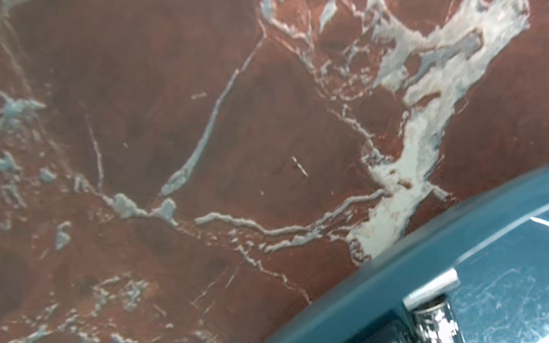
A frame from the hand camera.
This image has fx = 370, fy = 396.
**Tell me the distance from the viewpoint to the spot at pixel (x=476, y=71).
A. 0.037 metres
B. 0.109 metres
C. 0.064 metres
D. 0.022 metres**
B

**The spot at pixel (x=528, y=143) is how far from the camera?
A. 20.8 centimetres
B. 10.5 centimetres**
B

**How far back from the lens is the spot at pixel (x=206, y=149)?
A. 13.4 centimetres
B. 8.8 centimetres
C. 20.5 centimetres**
A

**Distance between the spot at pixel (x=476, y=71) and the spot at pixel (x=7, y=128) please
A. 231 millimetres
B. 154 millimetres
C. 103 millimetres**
B

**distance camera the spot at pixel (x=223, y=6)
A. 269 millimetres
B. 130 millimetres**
B

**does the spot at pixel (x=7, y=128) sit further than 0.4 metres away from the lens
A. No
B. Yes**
A

